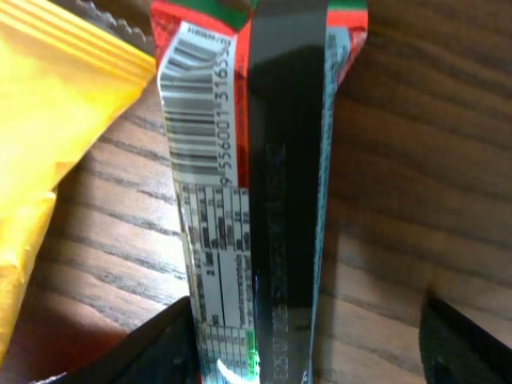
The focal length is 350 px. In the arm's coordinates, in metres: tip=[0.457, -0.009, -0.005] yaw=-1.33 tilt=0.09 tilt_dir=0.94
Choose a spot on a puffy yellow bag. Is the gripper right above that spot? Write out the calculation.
Puffy yellow bag: at (56, 76)
Going straight down, the gripper lands at: (305, 315)
Gap right in the picture ≈ -0.044 m
Gap up in the picture ≈ 0.063 m
Picture right, in the arm's axes = (cos(yaw), sin(yaw)) = (cos(-1.33), sin(-1.33)) = (0.238, -0.971)
Picture up, in the arm's axes = (-sin(yaw), cos(yaw)) = (0.971, 0.238)
Move = gap right · picture right + gap up · picture up = -0.044 · (0.238, -0.971) + 0.063 · (0.971, 0.238) = (0.051, 0.058) m
New position = tip + move = (0.457, -0.009) + (0.051, 0.058) = (0.508, 0.049) m
Length of the move = √(0.051² + 0.058²) = 0.077 m
Lined up (within 0.02 m)? 0.077 ≥ 0.02, so no
